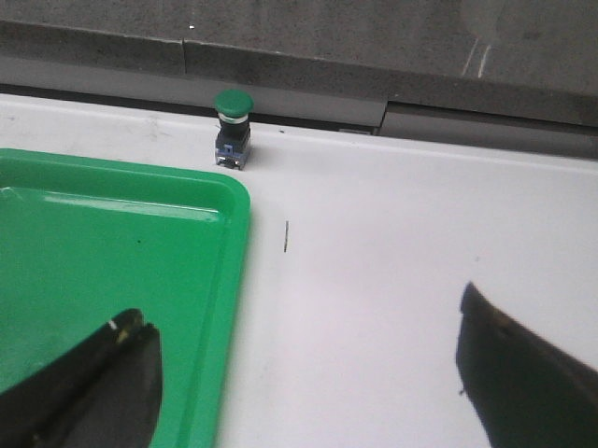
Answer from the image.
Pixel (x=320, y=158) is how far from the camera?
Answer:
Close to 20.4 in.
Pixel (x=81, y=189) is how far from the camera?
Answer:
Close to 17.1 in.
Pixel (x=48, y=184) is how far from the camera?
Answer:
Close to 17.0 in.
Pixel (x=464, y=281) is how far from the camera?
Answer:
Close to 16.9 in.
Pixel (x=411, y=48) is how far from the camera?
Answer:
Close to 20.2 in.
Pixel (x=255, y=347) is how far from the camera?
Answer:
Close to 14.2 in.
